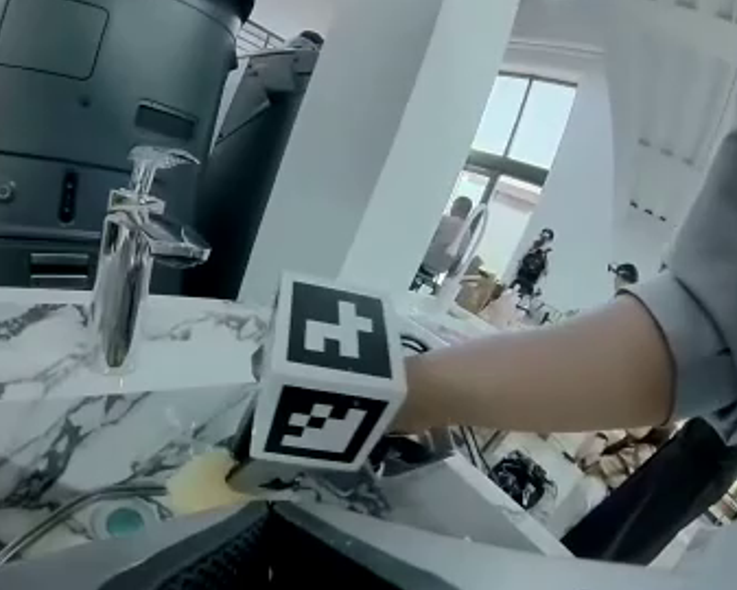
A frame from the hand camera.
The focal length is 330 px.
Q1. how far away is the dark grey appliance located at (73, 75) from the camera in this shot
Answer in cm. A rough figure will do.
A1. 34

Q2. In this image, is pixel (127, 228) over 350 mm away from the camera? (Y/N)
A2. N

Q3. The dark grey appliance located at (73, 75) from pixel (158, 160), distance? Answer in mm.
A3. 426

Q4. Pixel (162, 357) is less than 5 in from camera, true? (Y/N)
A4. N

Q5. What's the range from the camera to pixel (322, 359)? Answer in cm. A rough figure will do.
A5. 14

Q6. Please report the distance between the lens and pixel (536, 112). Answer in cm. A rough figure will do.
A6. 473

